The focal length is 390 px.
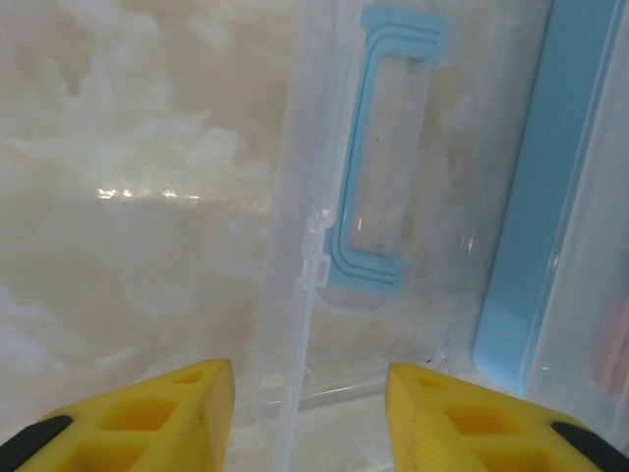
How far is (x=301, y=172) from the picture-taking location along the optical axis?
16.4 centimetres

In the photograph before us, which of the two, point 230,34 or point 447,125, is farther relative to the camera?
point 447,125

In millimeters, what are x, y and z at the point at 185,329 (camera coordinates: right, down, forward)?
(-49, 36, 153)

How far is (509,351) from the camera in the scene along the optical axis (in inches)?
9.17

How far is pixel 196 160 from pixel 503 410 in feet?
0.396

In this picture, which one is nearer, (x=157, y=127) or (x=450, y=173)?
(x=157, y=127)

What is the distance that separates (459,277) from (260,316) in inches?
5.20

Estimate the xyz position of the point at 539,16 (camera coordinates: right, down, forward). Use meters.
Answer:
(0.134, -0.129, 0.222)

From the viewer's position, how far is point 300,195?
167 millimetres

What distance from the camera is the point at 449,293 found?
23.5 centimetres

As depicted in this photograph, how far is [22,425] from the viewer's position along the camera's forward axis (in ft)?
0.428

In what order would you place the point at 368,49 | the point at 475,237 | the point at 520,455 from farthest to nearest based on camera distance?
the point at 475,237
the point at 368,49
the point at 520,455

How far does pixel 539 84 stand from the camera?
0.228 metres

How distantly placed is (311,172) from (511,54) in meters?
0.146

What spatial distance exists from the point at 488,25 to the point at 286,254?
0.163 m

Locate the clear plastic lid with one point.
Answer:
[314, 246]

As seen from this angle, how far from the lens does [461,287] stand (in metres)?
0.239

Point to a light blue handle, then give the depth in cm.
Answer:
(364,280), 19.3 cm

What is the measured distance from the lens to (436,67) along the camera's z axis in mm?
190
